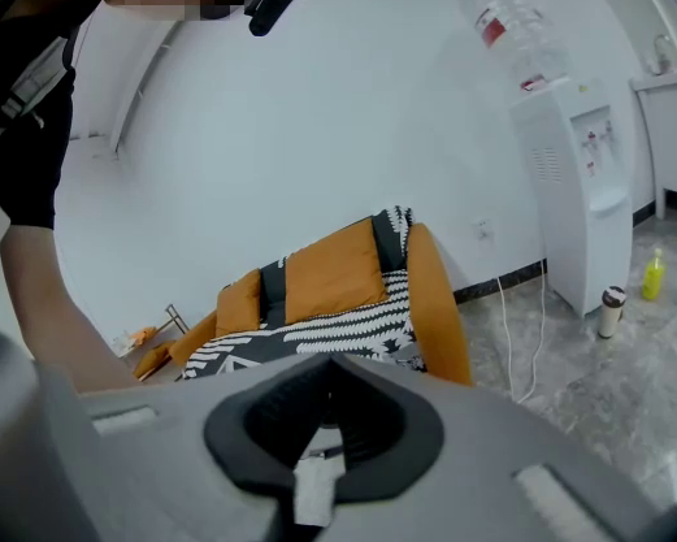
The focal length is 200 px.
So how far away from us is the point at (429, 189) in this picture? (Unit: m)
0.79 m.
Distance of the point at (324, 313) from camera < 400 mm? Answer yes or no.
No.
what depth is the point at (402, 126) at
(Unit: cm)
71 cm.
